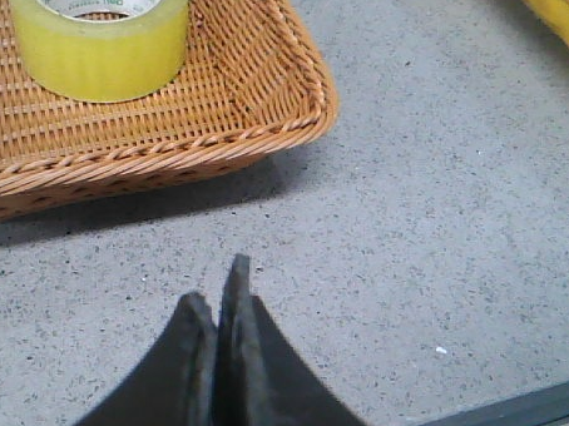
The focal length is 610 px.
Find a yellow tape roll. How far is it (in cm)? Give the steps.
Location: (123, 58)
Edge pixels: (13, 18), (187, 18)
Apparent span = 187 - 13 = 174 px
Real span ≈ 10.3 cm
Depth = focal length · real span / apparent span = 610 · 10.3 / 174 = 36.1 cm
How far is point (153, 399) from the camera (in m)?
0.08
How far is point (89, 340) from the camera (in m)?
0.31
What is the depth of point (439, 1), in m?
0.51
